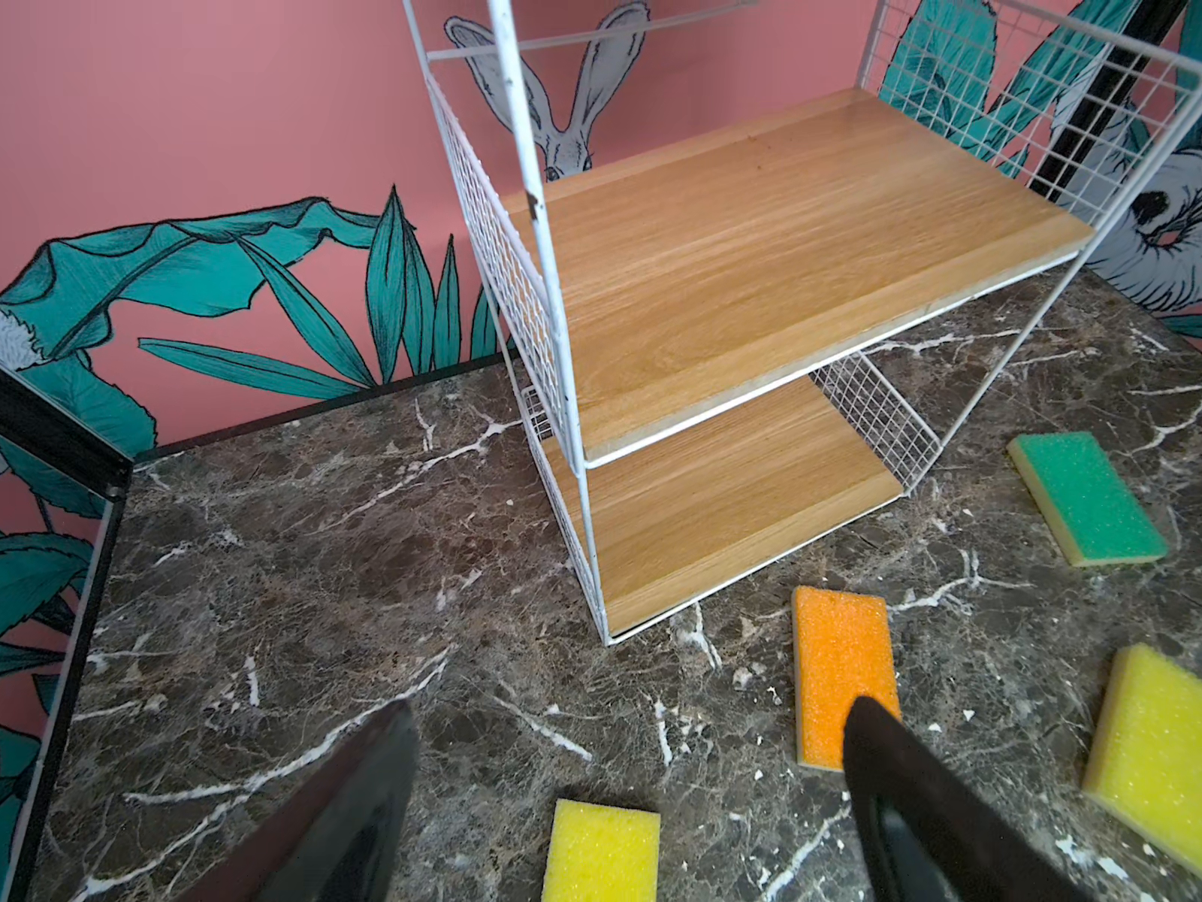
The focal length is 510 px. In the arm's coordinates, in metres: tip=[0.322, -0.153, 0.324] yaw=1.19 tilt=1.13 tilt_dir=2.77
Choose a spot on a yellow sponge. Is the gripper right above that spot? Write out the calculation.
Yellow sponge: pixel (600, 851)
Going straight down, the gripper lands at: (632, 824)
Gap right in the image ≈ -0.019 m
Gap up in the image ≈ -0.013 m
Image right, in the arm's axes = (cos(yaw), sin(yaw)) = (cos(1.19), sin(1.19)) = (0.372, 0.928)
Image up, in the arm's axes = (-sin(yaw), cos(yaw)) = (-0.928, 0.372)
Move = gap right × image right + gap up × image up = -0.019 × (0.372, 0.928) + (-0.013) × (-0.928, 0.372) = (0.005, -0.022) m
New position = tip + move = (0.322, -0.153) + (0.005, -0.022) = (0.327, -0.175) m
Distance to move = √(0.005² + (-0.022)²) = 0.023 m
Lined up (within 0.02 m)? 0.023 ≥ 0.02, so no
